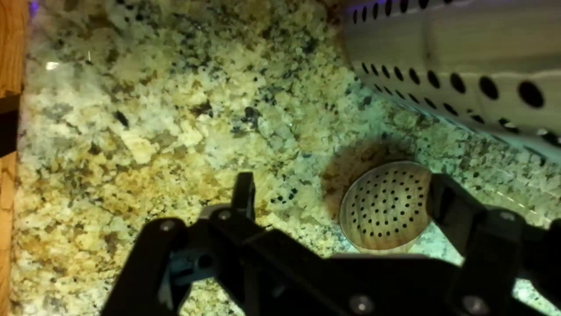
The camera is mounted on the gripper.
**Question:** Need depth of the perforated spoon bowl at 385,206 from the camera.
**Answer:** About 25.8 cm.

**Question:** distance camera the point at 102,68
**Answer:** About 20.7 cm.

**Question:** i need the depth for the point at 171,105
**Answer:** About 21.9 cm.

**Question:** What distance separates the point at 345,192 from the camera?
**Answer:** About 25.7 cm.

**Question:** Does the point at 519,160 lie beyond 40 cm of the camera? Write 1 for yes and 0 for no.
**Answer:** 0

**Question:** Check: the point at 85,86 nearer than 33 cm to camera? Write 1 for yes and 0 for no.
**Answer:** 1

